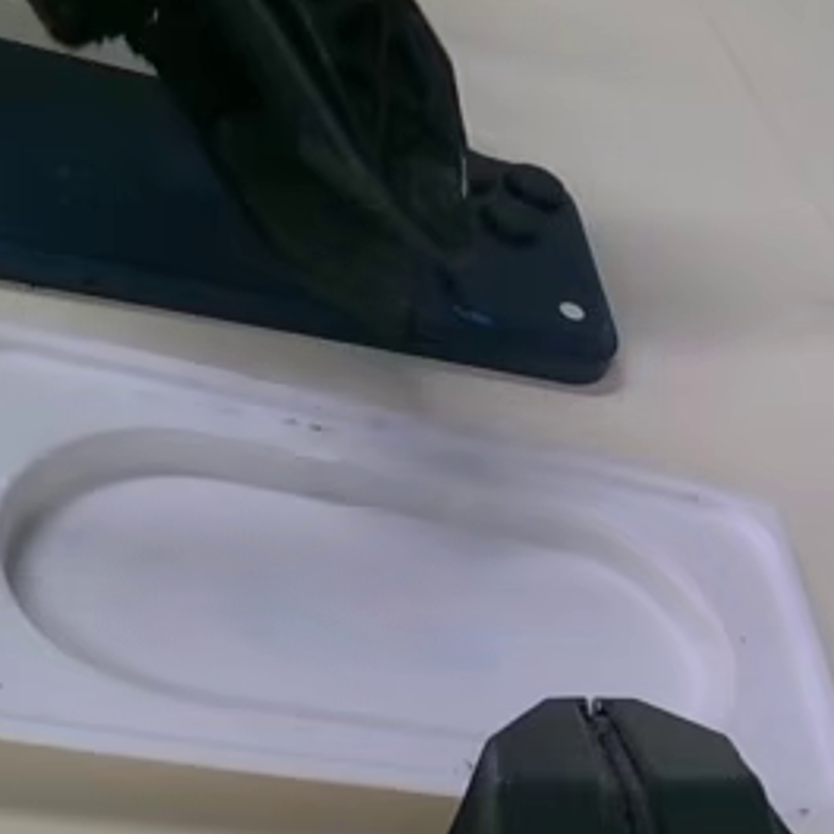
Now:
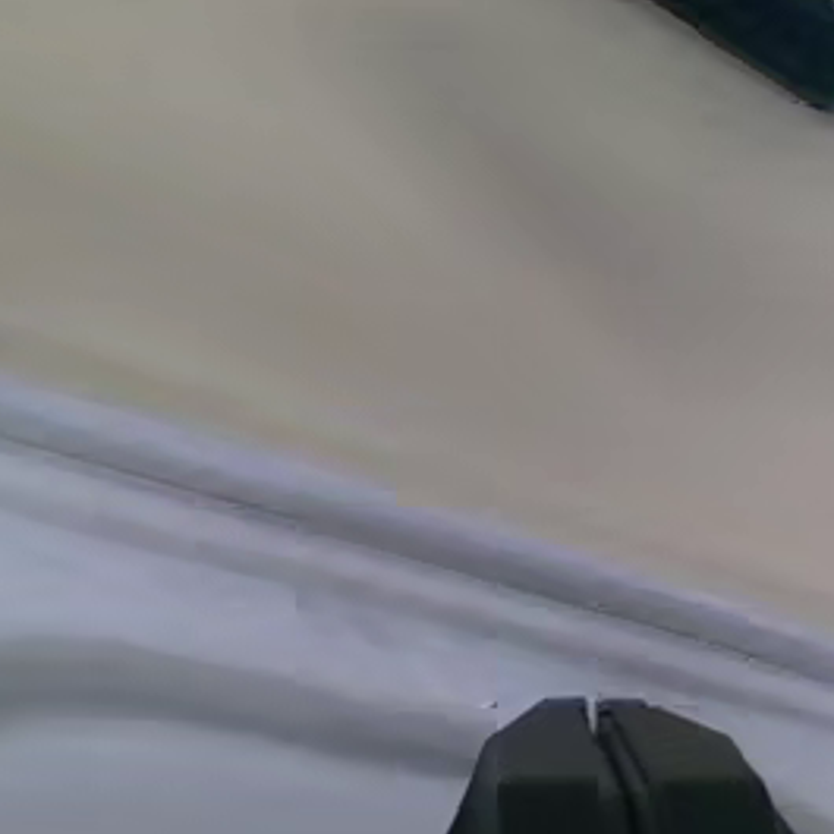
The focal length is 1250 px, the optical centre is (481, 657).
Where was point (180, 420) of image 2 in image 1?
[181, 738]
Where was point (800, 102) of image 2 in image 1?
[563, 387]
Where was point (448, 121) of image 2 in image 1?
[311, 483]
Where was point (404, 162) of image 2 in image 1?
[288, 521]
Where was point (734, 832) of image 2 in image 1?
on the gripper
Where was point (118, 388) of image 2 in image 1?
[135, 731]
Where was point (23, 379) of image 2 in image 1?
[73, 744]
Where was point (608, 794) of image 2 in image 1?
on the gripper
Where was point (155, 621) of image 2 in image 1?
out of view
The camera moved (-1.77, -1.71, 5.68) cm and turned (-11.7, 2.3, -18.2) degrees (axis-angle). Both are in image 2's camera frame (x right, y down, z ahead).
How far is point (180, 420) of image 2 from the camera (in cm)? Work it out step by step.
Match in image 1: (181, 738)
Lens distortion: small
With the camera's turn undone = (181, 738) rotated by (11.7, -2.3, 18.2) degrees = (153, 376)
Parallax in y = 376 - 420 = -44 px
Pixels from centre = 376 - 657 = -281 px
Depth = (focal length · move down - pixels from centre · move ahead) / parallax = (1250 · (-1.71) - (-281) · 5.68) / (-44) = (-2137.5 - (-1596.08)) / (-44) = -541.42 / (-44) = 12.3 cm
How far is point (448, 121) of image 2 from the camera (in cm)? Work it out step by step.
Match in image 1: (311, 483)
Lens distortion: small
With the camera's turn undone = (311, 483) rotated by (11.7, -2.3, 18.2) degrees = (358, 157)
Parallax in x = 358 - 448 = -90 px
Pixels from centre = 358 - 481 = -123 px
Depth = (focal length · move right - pixels from centre · move ahead) / parallax = (1250 · (-1.77) - (-123) · 5.68) / (-90) = (-2212.5 - (-698.64)) / (-90) = -1513.86 / (-90) = 16.8 cm
